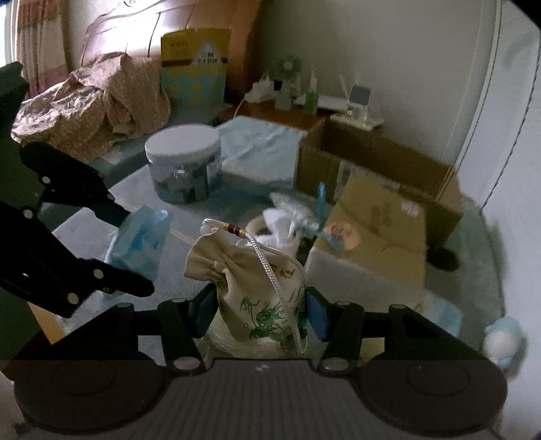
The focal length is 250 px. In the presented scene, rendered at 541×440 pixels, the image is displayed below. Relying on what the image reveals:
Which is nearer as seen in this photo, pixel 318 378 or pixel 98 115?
pixel 318 378

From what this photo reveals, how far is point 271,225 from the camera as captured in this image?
23.4 centimetres

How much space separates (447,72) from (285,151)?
0.77 m

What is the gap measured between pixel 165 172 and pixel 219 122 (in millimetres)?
561

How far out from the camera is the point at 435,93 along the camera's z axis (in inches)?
25.97

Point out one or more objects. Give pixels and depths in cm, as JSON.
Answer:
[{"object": "drawstring pouch", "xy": [260, 291], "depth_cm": 13.4}]

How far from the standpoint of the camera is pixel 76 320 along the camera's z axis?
0.17 m

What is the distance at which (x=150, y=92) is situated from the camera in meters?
0.69

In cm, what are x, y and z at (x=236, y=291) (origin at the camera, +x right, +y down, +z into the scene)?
(-1.4, 3.2, 13.1)

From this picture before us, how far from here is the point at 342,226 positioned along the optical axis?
198mm

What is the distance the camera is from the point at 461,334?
0.18 m

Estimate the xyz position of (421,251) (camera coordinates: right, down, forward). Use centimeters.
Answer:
(13.6, 1.8, 18.6)

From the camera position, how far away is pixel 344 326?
0.251ft

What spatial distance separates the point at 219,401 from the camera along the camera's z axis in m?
0.04

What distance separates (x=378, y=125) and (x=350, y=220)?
75.3 cm

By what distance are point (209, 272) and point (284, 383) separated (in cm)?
9.8

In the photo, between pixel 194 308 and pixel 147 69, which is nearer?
pixel 194 308

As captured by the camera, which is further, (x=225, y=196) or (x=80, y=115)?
(x=80, y=115)
